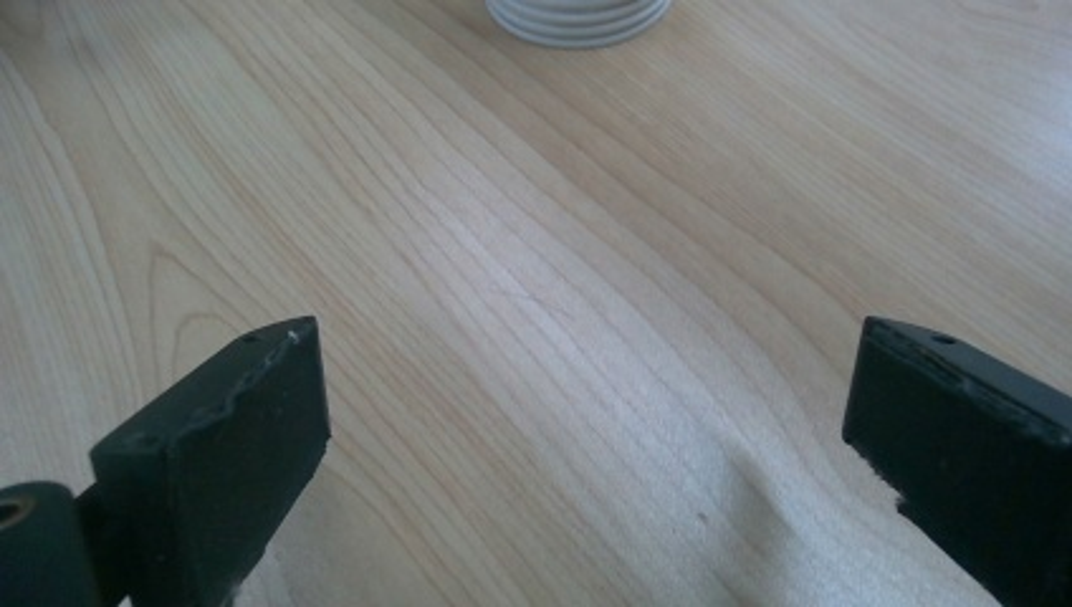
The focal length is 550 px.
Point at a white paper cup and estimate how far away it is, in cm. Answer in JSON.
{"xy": [557, 26], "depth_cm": 19.0}
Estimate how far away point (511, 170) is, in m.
0.17
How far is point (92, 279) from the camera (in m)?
0.16
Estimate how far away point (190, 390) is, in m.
0.07
